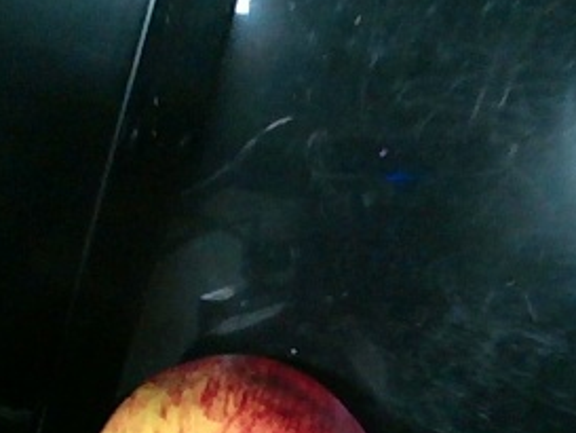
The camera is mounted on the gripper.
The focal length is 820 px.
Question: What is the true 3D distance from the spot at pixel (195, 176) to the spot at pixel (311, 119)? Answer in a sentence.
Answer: Going straight from the spot at pixel (195, 176) to the spot at pixel (311, 119) covers 3.4 cm.

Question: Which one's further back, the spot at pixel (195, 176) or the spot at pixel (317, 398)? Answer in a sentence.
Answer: Of the spot at pixel (195, 176) and the spot at pixel (317, 398), the camera is farther from the spot at pixel (195, 176).

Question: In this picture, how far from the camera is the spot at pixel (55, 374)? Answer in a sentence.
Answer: In this image, the depth of the spot at pixel (55, 374) is roughly 22.8 cm.

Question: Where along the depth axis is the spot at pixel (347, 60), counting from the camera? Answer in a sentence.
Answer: From the viewpoint of this photo, the spot at pixel (347, 60) is 21.2 cm away.

